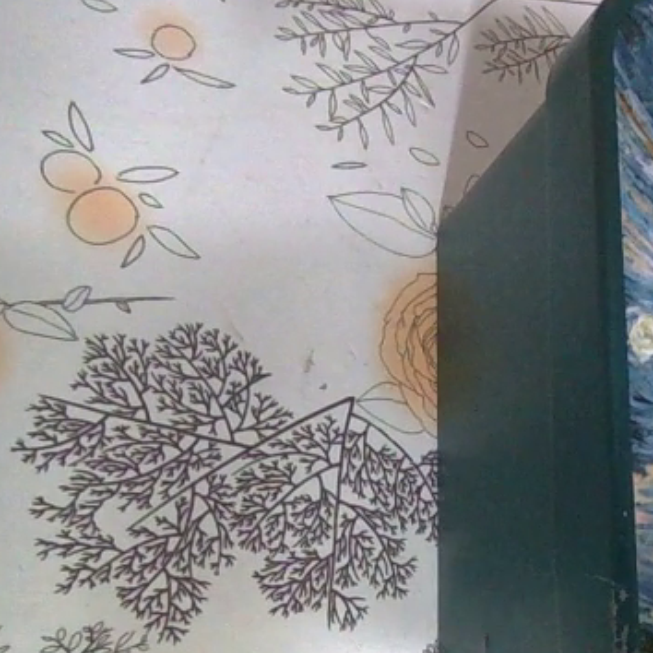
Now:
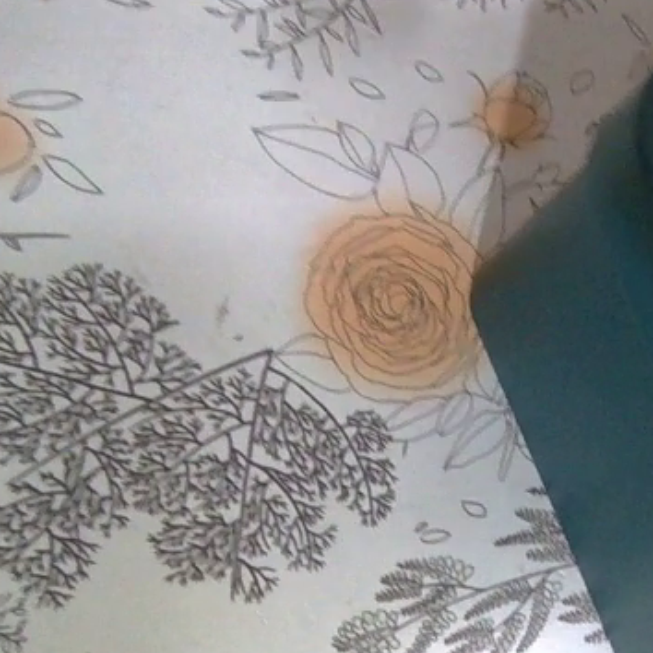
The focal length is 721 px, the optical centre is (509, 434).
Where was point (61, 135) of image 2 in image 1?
[162, 206]
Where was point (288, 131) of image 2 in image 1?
[359, 197]
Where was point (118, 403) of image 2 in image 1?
[221, 450]
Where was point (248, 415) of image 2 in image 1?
[335, 458]
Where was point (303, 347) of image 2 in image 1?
[380, 394]
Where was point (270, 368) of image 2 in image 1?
[352, 413]
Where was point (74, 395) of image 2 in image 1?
[183, 445]
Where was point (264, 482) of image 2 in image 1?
[352, 519]
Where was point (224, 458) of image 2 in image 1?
[316, 498]
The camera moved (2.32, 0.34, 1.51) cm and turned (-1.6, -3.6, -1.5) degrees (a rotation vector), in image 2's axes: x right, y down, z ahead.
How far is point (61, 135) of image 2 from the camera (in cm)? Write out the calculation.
Match in image 1: (162, 206)
Lens distortion: too large to triangulate
Depth by eye ≈ 13.2 cm
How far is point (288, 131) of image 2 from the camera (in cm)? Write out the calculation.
Match in image 1: (359, 197)
Lens distortion: small
Without the rotation = (359, 197) rotated by (1.6, 3.6, 1.5) degrees = (411, 174)
Disparity in x = 411 − 288 = 123 px
Pixels from centre = 411 − 509 = -98 px
Depth = (focal length × move right − pixels from centre × move ahead) / disparity = (721 × 2.32 − (-98) × 1.51) / 123 = (1672.72 − (-147.98)) / 123 = 1820.7 / 123 = 14.8 cm
